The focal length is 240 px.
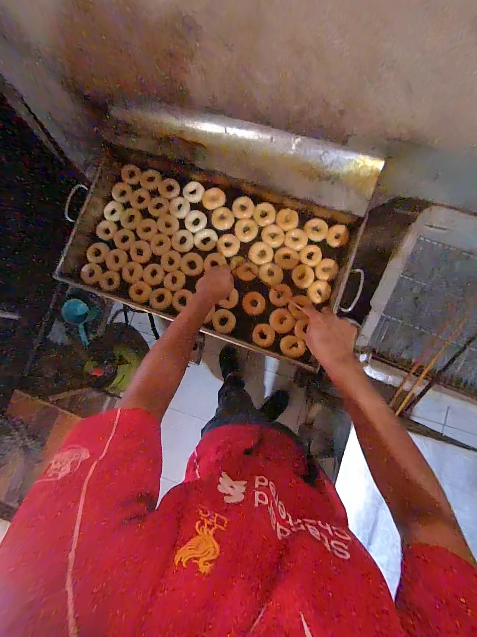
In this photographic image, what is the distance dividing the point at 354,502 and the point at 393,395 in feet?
1.266

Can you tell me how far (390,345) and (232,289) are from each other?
1.688 feet

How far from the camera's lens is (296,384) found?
66.3 centimetres

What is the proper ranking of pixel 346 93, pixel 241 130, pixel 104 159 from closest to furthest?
1. pixel 346 93
2. pixel 241 130
3. pixel 104 159

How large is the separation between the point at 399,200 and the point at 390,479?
695 millimetres

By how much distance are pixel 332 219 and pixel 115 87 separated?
2.452 feet

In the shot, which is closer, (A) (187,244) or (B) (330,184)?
(B) (330,184)

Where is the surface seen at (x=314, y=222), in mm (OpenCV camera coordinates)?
(242, -305, 771)

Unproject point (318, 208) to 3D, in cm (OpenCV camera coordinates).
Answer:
(24.9, -33.9, 75.1)

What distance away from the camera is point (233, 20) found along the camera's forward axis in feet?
1.829

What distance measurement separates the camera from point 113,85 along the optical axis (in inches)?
27.82

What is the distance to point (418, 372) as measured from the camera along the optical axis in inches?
25.72

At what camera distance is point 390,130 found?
0.623 m

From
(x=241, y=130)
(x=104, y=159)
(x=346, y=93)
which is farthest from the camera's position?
(x=104, y=159)

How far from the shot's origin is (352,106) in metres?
0.611

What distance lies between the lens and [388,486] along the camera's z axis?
15.70 inches

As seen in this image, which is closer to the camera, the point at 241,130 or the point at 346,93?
the point at 346,93

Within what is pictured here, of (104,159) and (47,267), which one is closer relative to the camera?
(47,267)

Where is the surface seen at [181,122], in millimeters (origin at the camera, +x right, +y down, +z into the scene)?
(-166, -573, 712)

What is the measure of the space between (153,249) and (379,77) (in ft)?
2.427

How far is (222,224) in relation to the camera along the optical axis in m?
0.792

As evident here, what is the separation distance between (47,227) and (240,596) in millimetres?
902

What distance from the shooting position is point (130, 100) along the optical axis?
726 mm
